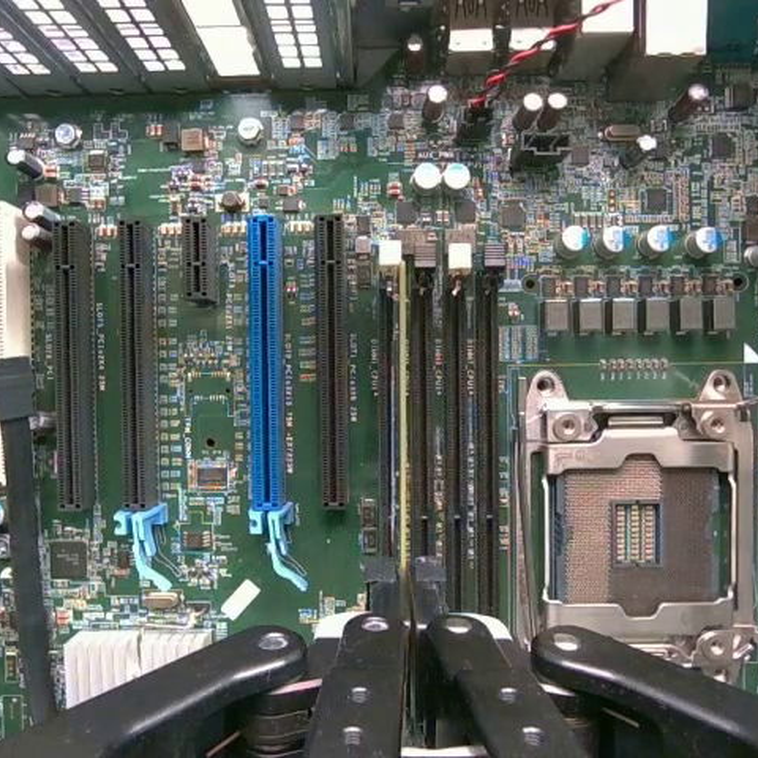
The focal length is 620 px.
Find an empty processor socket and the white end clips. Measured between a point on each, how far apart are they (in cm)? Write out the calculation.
Empty processor socket: pixel (641, 529), depth ≈ 19.8 cm
White end clips: pixel (392, 251), depth ≈ 18.1 cm
Difference across the image ≈ 11.7 cm
Depth difference = 19.8 − 18.1 = 1.7 cm
Total distance = √(difference across the image² + depth difference²) = √(11.7² + 1.7²) = 11.8 cm
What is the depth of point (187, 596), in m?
0.203
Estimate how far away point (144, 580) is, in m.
0.203
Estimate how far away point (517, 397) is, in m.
0.201
